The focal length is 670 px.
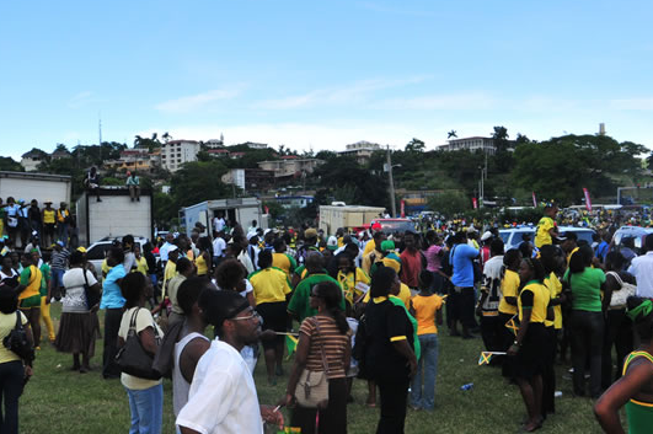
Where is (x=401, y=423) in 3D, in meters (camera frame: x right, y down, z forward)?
(0.68, 1.88, 6.11)

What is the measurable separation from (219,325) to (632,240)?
607 inches

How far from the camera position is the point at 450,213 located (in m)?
65.8

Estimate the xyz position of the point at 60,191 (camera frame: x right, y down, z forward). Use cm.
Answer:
(-849, -83, 2100)

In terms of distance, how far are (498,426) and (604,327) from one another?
6.97 ft

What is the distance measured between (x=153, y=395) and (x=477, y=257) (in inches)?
324

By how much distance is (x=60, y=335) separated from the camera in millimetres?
9594

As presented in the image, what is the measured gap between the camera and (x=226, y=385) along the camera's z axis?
3.03 metres

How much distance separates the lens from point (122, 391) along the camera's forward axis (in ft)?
28.2

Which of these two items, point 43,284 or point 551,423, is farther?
point 43,284

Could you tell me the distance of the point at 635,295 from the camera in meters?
8.80

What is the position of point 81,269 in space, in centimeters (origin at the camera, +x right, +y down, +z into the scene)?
(-363, 78, 971)

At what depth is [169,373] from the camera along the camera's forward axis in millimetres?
4608

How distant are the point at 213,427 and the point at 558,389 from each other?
7267mm

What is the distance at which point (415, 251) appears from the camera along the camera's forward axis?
36.2ft

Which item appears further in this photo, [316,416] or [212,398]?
[316,416]

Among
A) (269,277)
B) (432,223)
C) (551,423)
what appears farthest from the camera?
(432,223)

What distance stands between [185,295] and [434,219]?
41.5m

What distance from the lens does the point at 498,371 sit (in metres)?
9.91

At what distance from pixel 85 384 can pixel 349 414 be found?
381 centimetres

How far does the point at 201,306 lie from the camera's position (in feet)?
11.6

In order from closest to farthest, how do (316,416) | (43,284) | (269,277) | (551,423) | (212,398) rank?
(212,398)
(316,416)
(551,423)
(269,277)
(43,284)

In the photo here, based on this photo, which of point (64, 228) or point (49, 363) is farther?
point (64, 228)
